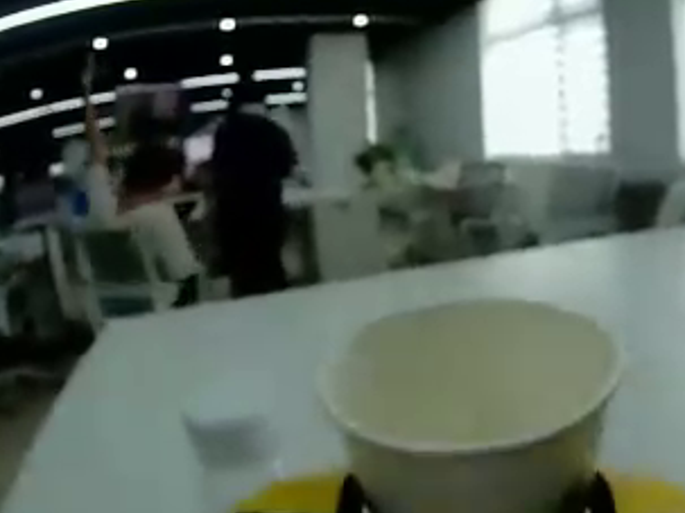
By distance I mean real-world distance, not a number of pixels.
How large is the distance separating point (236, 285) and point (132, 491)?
89.60 inches

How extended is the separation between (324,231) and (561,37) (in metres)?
2.349

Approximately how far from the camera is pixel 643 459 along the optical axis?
11.90 inches

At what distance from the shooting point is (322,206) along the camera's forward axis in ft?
9.797

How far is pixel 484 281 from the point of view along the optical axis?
870 mm

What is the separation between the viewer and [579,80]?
3.069m

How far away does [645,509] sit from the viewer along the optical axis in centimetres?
6.8

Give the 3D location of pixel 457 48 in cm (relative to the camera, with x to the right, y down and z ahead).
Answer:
(113.4, -224.8, 472.6)

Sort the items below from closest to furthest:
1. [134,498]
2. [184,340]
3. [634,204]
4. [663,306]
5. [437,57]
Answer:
[134,498]
[663,306]
[184,340]
[634,204]
[437,57]

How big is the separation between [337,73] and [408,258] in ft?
10.468

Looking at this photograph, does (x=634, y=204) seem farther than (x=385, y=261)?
No

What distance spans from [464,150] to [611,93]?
2.136 metres

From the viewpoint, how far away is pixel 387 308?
2.553 feet

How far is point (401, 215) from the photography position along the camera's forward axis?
3272 millimetres

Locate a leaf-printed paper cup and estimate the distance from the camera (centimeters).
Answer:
(471,459), 7.2 centimeters

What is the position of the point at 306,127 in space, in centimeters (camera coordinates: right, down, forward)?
(-47.0, -150.1, 555.2)

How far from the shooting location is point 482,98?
441.3 centimetres

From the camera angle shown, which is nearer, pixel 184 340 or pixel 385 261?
pixel 184 340
